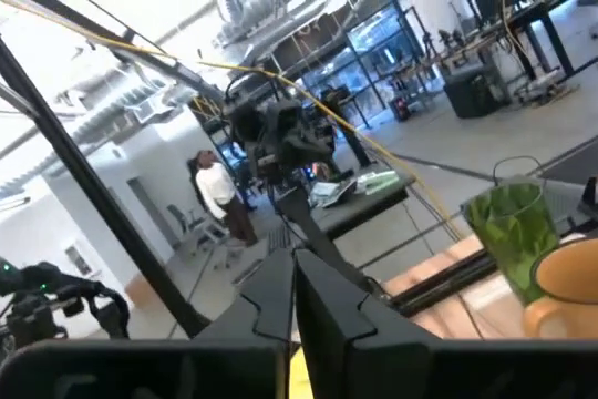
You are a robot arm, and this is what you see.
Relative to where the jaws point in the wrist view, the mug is 0.155 m down.
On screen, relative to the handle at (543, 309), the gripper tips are higher.
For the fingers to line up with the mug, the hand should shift 0.335 m right.
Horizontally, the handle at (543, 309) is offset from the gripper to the right.
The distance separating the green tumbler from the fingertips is 0.425 m.
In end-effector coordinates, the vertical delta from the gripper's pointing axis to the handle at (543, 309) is 0.179 m down.
